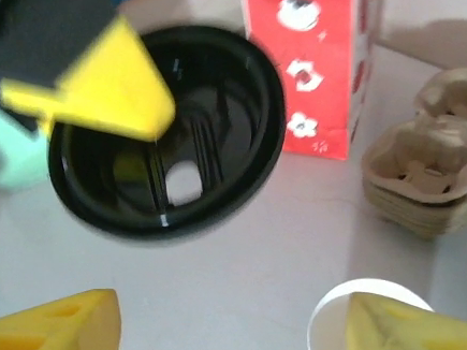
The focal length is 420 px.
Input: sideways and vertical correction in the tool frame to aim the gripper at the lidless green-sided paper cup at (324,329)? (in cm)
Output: Right by 6.7 cm and down by 17.5 cm
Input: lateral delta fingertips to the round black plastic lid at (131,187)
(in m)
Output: Left by 0.038 m
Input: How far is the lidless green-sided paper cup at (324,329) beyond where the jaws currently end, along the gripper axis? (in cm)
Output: ~15.0 cm
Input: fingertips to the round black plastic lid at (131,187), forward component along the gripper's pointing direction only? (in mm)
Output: ~67 mm
